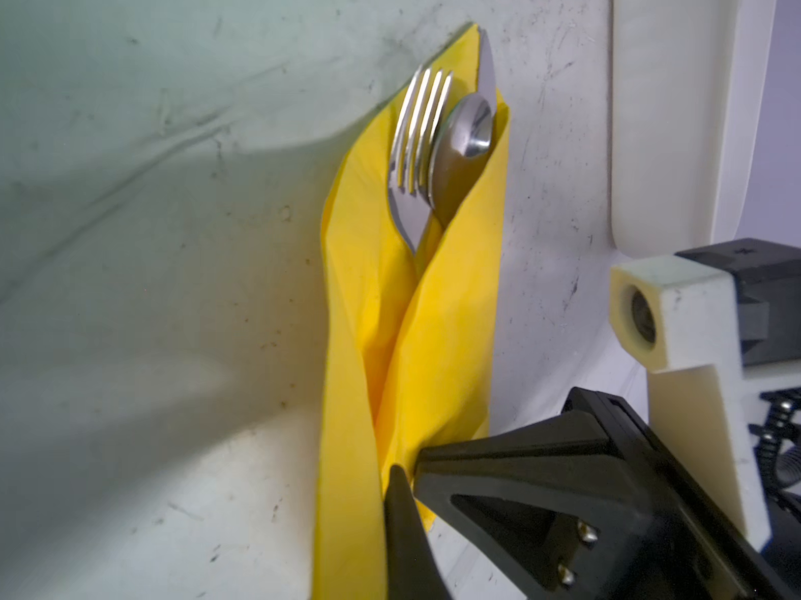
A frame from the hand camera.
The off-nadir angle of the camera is 44 degrees.
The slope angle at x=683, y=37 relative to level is 77 degrees.
